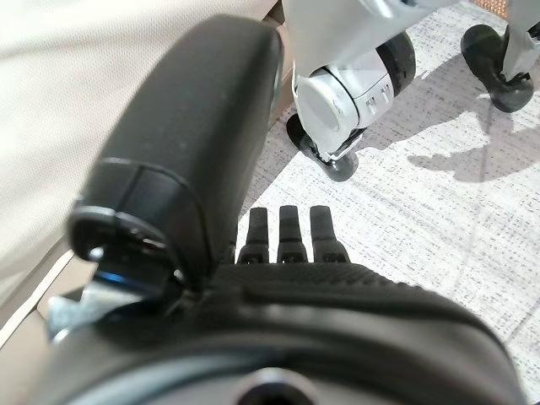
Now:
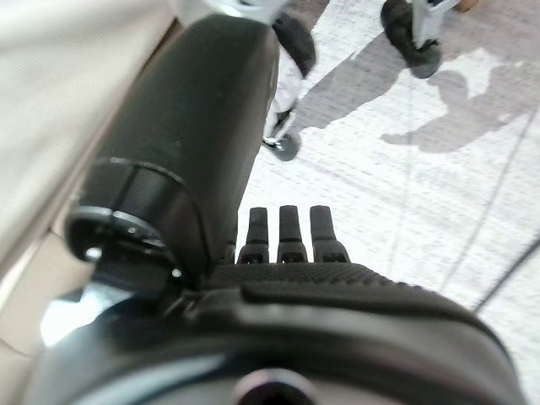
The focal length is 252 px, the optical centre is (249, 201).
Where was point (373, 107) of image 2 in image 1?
[442, 138]
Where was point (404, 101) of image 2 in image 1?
[478, 136]
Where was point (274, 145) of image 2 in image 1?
[330, 163]
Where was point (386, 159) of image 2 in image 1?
[450, 196]
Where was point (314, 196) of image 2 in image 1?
[363, 222]
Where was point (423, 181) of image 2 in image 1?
[489, 226]
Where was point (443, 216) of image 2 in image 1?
[506, 267]
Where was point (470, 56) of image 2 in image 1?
out of view
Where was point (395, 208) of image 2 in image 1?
[453, 250]
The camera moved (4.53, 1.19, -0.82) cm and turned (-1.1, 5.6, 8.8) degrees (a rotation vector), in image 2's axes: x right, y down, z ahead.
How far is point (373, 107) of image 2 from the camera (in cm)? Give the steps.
Match in image 1: (442, 138)
Lens distortion: small
Corrected for the turn = (442, 138) rotated by (1.1, -5.6, -8.8) degrees = (395, 112)
Parallax in x = 395 − 373 = 22 px
Pixels from centre = 395 − 249 = 146 px
Depth = (focal length × move right − pixels from centre × move ahead) ÷ parallax = (252 × 4.53 − 146 × (-0.82)) ÷ 22 = (1141.56 − (-119.72)) ÷ 22 = 1261.28 ÷ 22 = 57.3 cm
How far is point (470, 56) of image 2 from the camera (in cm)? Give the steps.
Match in image 1: out of view, so can't triangulate
Depth by eye ≈ 53.8 cm
